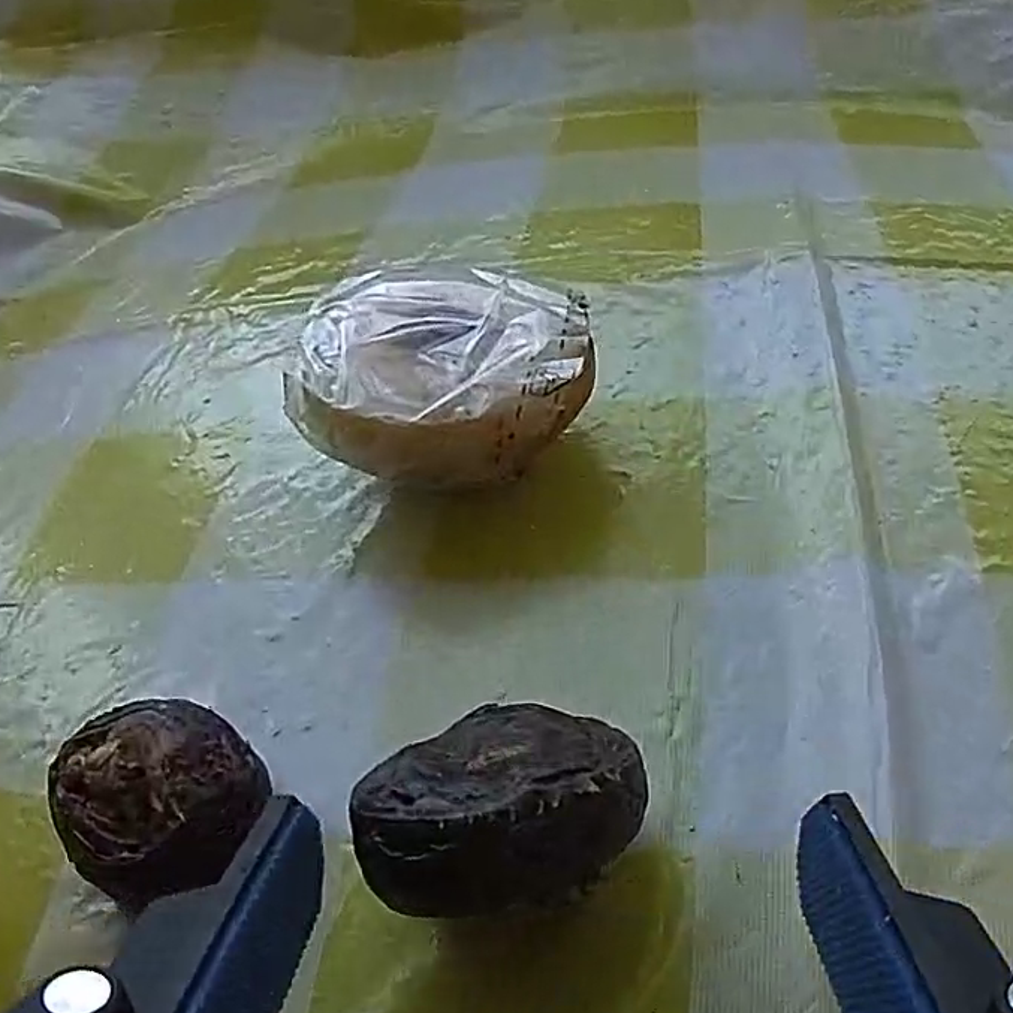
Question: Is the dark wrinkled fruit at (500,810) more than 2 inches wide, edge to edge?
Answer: No.

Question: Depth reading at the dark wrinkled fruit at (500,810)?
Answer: Roughly 4.4 inches.

